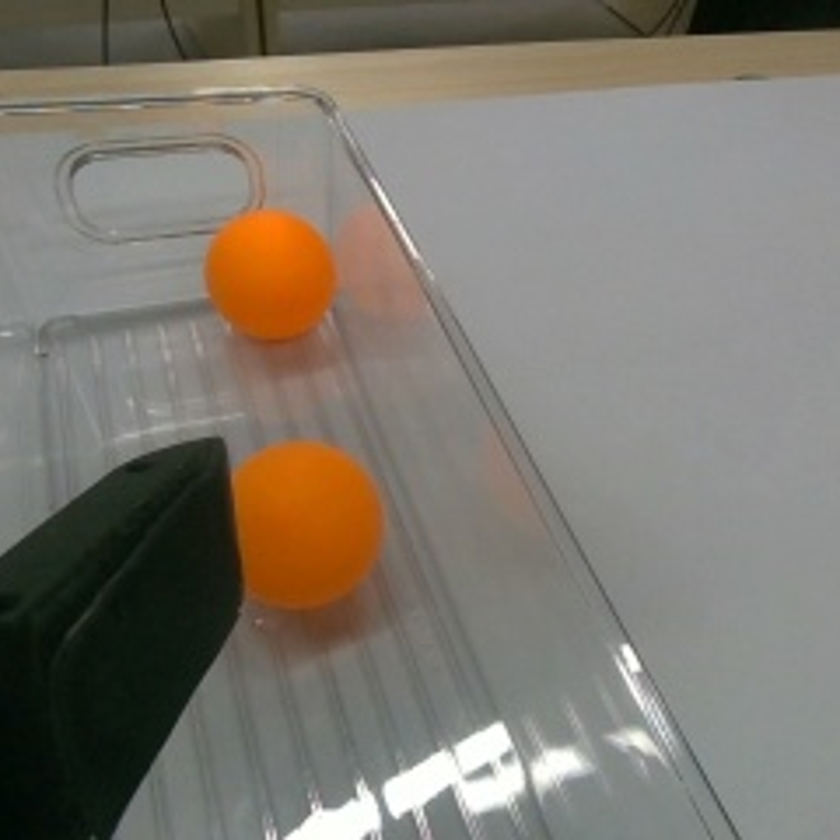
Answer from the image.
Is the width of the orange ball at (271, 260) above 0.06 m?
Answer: no
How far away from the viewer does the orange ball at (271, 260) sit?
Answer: roughly 22.6 cm
